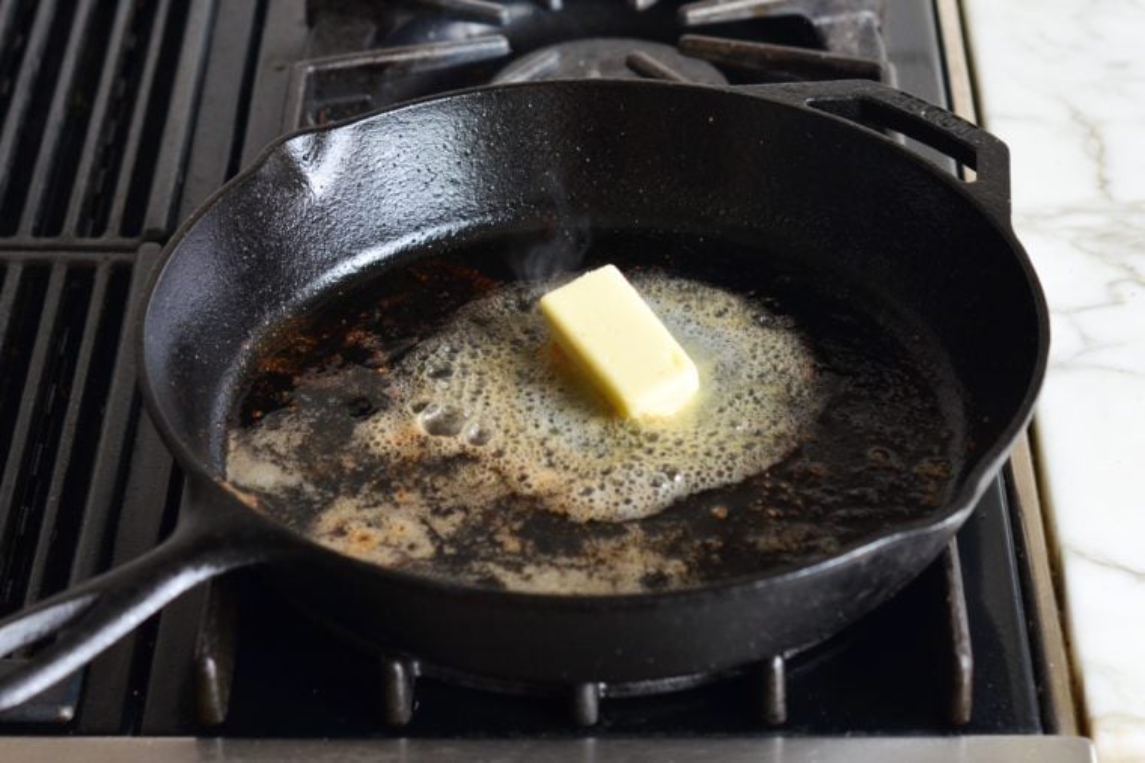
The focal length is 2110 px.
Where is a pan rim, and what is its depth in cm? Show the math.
Location: (689, 593)
Opposite edges: (139, 344), (1035, 397)
Size in the image = √((1035 - 139)² + (397 - 344)²) = 898 px
Physical size ≈ 25.7 cm
Distance from the camera = focal length × physical size / size in the image = 2110 × 25.7 / 898 = 60.4 cm
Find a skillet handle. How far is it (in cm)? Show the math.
Location: (910, 125)
Opposite edges: (741, 86), (1007, 174)
Size in the image = √((1007 - 741)² + (174 - 86)²) = 280 px
Physical size ≈ 10.0 cm
Distance from the camera = focal length × physical size / size in the image = 2110 × 10.0 / 280 = 75.4 cm
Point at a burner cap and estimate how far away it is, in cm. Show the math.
Location: (607, 62)
Opposite edges: (508, 65), (722, 74)
Size in the image = √((722 - 508)² + (74 - 65)²) = 214 px
Physical size ≈ 9.1 cm
Distance from the camera = focal length × physical size / size in the image = 2110 × 9.1 / 214 = 89.7 cm
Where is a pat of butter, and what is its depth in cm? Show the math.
Location: (621, 344)
Opposite edges: (564, 285), (681, 407)
Size in the image = √((681 - 564)² + (407 - 285)²) = 169 px
Physical size ≈ 5.9 cm
Distance from the camera = focal length × physical size / size in the image = 2110 × 5.9 / 169 = 73.7 cm
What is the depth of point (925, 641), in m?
0.668
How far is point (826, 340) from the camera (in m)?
0.775
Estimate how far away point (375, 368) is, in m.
0.770
